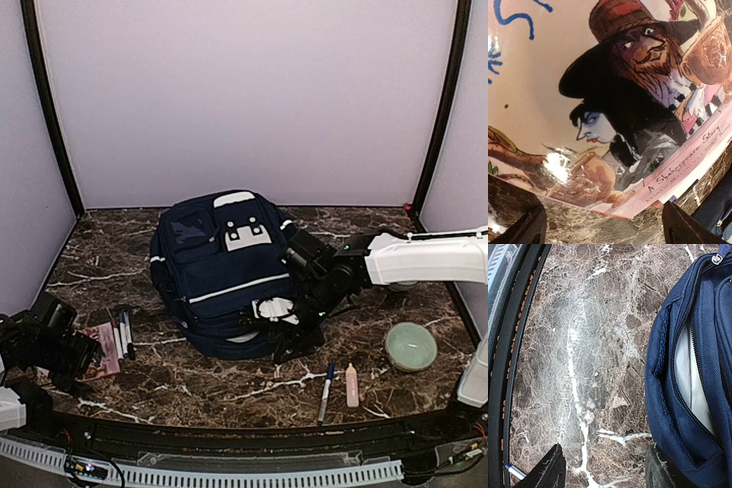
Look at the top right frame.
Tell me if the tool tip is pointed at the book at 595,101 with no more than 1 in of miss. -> no
